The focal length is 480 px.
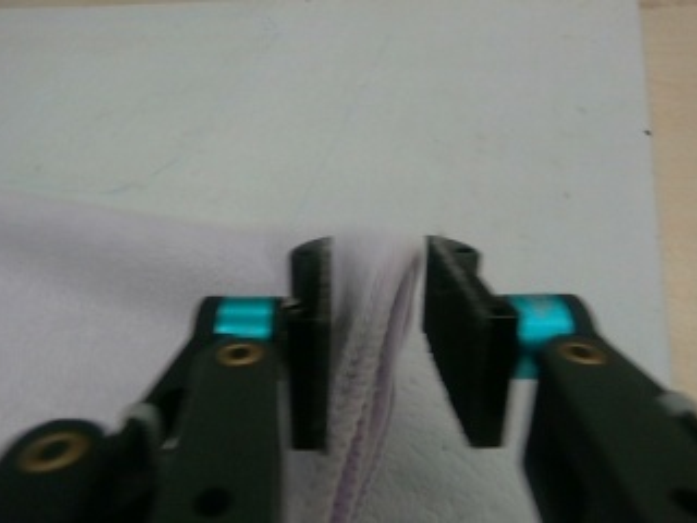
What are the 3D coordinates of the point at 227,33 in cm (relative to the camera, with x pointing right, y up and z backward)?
(-7.8, 14.7, -30.2)

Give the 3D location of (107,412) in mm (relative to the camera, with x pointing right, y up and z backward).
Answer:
(-65, -41, -125)

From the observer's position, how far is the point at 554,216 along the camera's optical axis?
166 mm

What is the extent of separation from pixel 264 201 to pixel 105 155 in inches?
3.88

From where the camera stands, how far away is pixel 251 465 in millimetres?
51

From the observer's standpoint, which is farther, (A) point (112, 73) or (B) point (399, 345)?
(A) point (112, 73)

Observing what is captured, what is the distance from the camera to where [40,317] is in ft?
0.556

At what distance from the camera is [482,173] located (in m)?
0.185

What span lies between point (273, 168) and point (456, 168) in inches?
3.02

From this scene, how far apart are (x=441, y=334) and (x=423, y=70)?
0.604ft

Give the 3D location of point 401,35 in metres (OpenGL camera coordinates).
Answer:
(0.030, 0.127, -0.267)

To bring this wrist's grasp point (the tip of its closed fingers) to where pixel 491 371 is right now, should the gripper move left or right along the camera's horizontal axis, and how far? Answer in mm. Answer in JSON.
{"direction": "right", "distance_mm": 18}

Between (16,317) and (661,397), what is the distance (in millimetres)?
197

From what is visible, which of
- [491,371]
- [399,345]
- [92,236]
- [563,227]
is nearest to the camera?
[491,371]

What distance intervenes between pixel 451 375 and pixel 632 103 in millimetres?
173

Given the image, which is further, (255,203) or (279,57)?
(279,57)

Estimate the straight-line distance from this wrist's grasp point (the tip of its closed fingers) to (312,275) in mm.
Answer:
28

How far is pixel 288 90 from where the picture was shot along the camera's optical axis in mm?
245

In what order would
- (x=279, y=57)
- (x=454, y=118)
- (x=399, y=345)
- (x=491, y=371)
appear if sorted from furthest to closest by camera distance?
(x=279, y=57), (x=454, y=118), (x=399, y=345), (x=491, y=371)

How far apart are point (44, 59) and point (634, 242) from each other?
1.220 ft

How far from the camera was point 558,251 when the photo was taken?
0.514 ft

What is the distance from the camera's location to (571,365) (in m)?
0.067

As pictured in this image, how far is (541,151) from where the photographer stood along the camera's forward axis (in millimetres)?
189

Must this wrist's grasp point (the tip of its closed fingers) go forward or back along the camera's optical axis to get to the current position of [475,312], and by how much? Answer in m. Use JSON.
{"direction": "back", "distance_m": 0.035}

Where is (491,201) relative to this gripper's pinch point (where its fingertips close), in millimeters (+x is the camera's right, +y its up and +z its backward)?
(47, 28, -62)

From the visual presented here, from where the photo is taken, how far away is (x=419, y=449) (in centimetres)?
12.1
